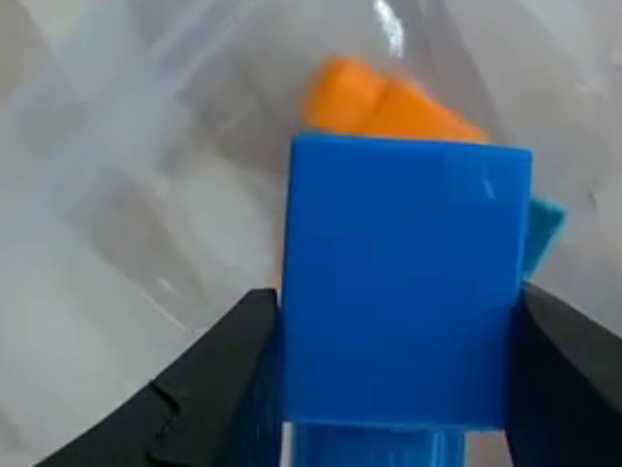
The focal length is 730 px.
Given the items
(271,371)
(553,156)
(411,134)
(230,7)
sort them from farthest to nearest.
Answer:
(553,156) → (230,7) → (411,134) → (271,371)

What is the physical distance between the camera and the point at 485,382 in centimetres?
9.7

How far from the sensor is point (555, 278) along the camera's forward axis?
0.297 m

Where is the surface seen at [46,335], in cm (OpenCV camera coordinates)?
(-10.0, 3.8, 28.4)

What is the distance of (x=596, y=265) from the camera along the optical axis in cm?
29.8

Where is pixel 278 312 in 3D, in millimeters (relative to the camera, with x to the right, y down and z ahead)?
(-4, 10, 96)

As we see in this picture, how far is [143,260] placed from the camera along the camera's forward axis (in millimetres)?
279

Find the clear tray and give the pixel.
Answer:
(66, 141)

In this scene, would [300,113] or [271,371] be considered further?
[300,113]

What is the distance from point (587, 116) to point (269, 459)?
235mm

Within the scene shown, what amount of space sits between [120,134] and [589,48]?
0.585 ft

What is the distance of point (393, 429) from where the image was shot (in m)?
0.099

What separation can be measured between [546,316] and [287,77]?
19.1 centimetres

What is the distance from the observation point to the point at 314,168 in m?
0.094

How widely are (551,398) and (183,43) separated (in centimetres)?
21.1

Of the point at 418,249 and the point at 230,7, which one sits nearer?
the point at 418,249

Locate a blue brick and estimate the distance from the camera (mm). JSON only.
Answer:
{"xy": [409, 280], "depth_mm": 95}

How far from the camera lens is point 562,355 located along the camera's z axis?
8.0 centimetres

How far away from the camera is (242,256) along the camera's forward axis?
282 millimetres
